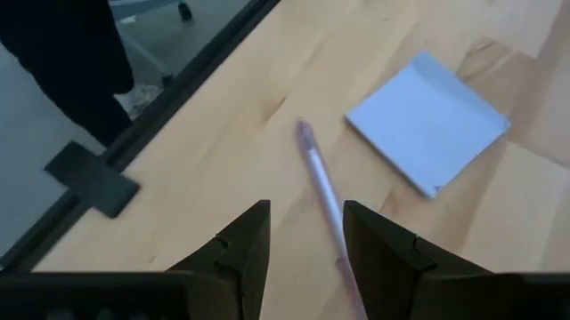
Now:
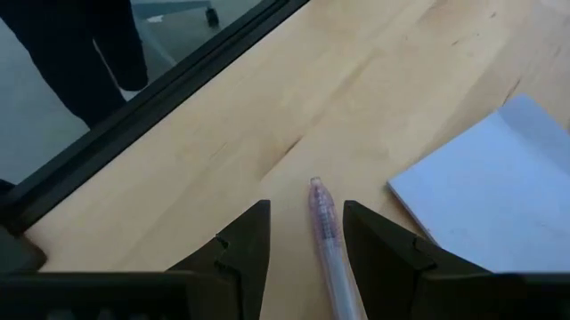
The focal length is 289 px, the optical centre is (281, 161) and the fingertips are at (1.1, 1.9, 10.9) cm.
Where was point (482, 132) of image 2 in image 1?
[402, 78]
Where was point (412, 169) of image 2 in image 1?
[363, 105]
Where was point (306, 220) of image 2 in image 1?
[297, 148]
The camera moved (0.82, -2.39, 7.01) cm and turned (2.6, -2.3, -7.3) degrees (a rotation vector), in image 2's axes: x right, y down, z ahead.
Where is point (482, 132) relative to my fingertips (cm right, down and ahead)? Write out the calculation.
Match in image 1: (402, 78)
Lens distortion: small
Without the rotation = (402, 78) rotated by (-2.6, 2.3, 7.3) degrees = (423, 107)
Shift in x = 423 - 482 = -59 px
Pixels from centre = 423 - 281 = 142 px
Depth = (focal length * move right - pixels from centre * move ahead) / shift = (289 * 0.82 - 142 * 7.01) / (-59) = (236.98 - 995.42) / (-59) = -758.44 / (-59) = 12.9 cm
Right of the camera = (x - centre x) * depth / focal length = (482 - 281) * 12.9 / 289 = 9.0 cm
Down from the camera = (y - centre y) * depth / focal length = (132 - 161) * 12.9 / 289 = -1.3 cm
Offset = (right, down, depth) - fingertips = (9.0, -1.3, 12.9) - (1.1, 1.9, 10.9) = (7.9, -3.2, 2.0) cm
Between the fingers? no
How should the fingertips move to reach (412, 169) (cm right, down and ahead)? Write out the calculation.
Match in image 1: (363, 105)
Lens distortion: small
Without the rotation = (363, 105) rotated by (-2.6, 2.3, 7.3) degrees = (381, 129)
Shift in y = 129 - 169 = -40 px
Pixels from centre = 129 - 161 = -32 px
Depth = (focal length * move down - pixels from centre * move ahead) / shift = (289 * (-2.39) - (-32) * 7.01) / (-40) = (-690.71 - (-224.32)) / (-40) = -466.39 / (-40) = 11.7 cm
Right of the camera = (x - centre x) * depth / focal length = (412 - 281) * 11.7 / 289 = 5.3 cm
Down from the camera = (y - centre y) * depth / focal length = (169 - 161) * 11.7 / 289 = 0.3 cm
Offset = (right, down, depth) - fingertips = (5.3, 0.3, 11.7) - (1.1, 1.9, 10.9) = (4.2, -1.6, 0.8) cm
Between the fingers? maybe
